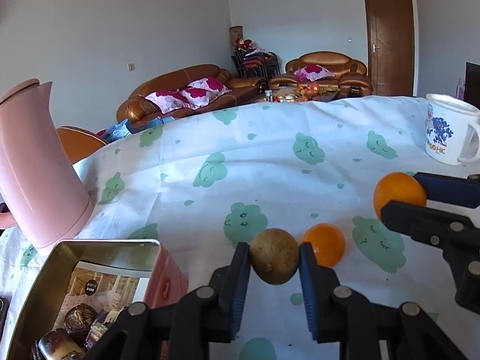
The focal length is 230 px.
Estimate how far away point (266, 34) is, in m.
3.570
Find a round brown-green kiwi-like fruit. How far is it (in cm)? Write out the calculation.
Position in the image: (273, 248)
Endpoints: (274, 228), (274, 284)
Apparent span = 284 − 228 = 56 px
Real span ≈ 2.8 cm
Distance from the camera = focal length × real span / apparent span = 230 × 2.8 / 56 = 11.5 cm
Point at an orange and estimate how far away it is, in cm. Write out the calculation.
Position in the image: (327, 240)
Endpoints: (312, 226), (340, 260)
Apparent span = √((340 − 312)² + (260 − 226)²) = 44 px
Real span ≈ 3.4 cm
Distance from the camera = focal length × real span / apparent span = 230 × 3.4 / 44 = 17.8 cm
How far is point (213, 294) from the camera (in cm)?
7.6
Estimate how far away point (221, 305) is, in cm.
7.3
